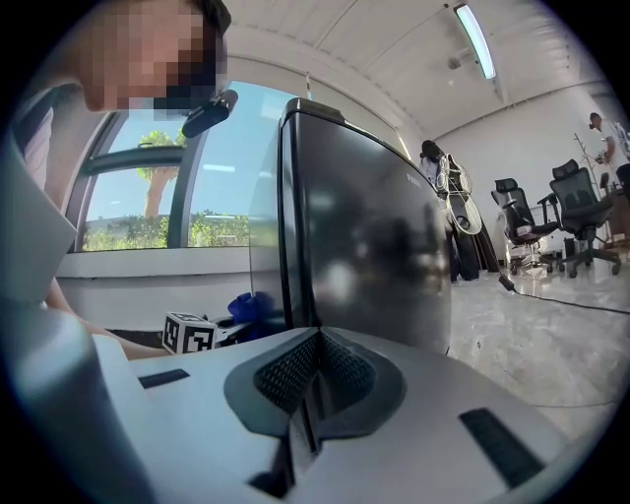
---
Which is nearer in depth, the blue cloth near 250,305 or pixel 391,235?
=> Pixel 391,235
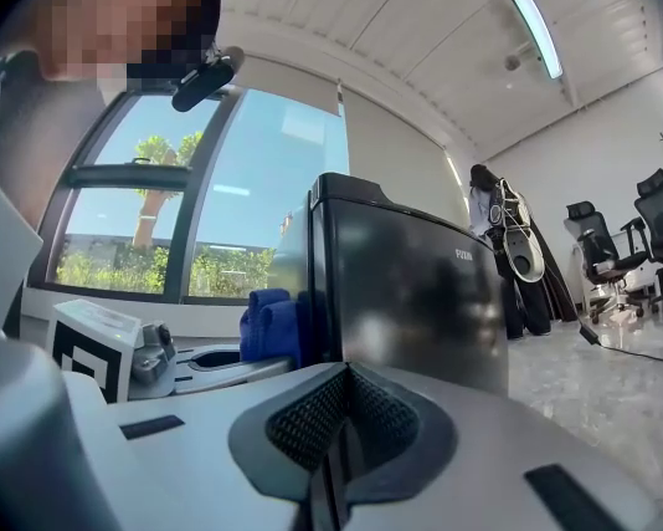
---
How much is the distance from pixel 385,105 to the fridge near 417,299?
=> Approximately 250.4 cm
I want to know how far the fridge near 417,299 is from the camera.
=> Approximately 17.5 cm
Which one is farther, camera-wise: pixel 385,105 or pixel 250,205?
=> Pixel 385,105
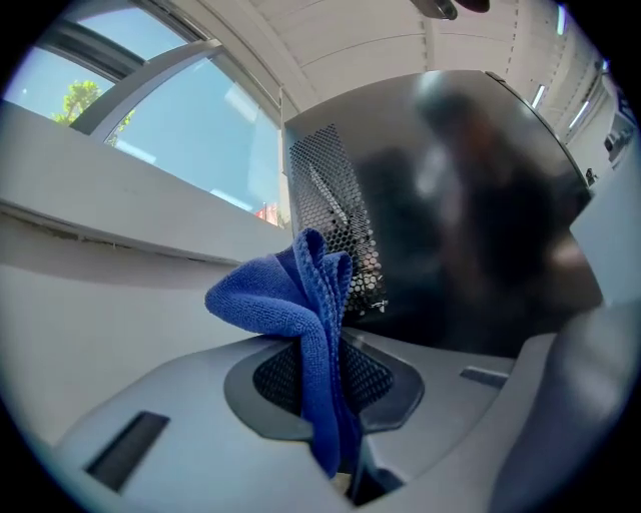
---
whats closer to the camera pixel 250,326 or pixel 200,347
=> Pixel 250,326
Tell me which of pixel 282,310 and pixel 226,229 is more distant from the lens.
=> Pixel 226,229
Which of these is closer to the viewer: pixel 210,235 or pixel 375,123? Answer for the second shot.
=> Pixel 210,235
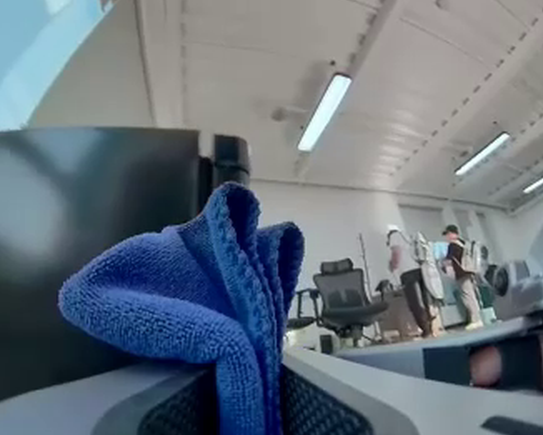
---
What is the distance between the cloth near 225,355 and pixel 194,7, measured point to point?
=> Approximately 272.1 cm
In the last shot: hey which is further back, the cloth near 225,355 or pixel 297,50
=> Pixel 297,50
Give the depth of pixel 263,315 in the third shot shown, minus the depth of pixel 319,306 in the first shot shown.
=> -5.3 cm
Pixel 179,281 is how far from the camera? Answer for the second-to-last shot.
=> Approximately 14.3 cm
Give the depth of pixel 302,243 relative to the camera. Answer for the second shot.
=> Approximately 19.2 cm
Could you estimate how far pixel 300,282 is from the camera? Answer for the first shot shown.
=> Approximately 12.5 cm
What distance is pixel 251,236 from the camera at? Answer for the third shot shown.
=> Approximately 25.0 cm
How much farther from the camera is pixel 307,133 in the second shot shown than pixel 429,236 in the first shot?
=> 111.0 cm
